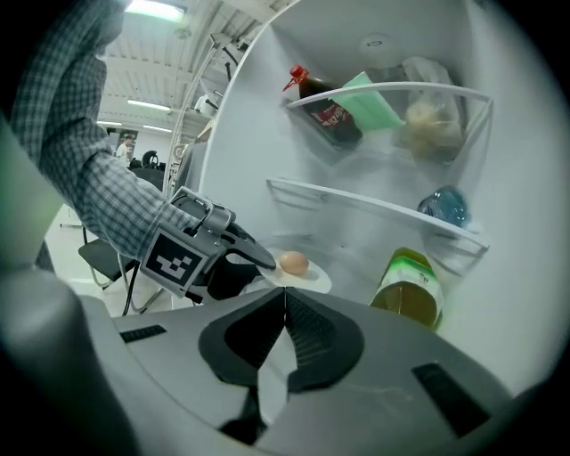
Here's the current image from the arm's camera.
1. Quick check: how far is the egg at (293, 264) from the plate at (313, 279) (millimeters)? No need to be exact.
52 mm
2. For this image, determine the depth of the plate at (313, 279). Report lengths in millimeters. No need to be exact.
240 mm
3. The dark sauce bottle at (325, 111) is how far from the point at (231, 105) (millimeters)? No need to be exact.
218 mm
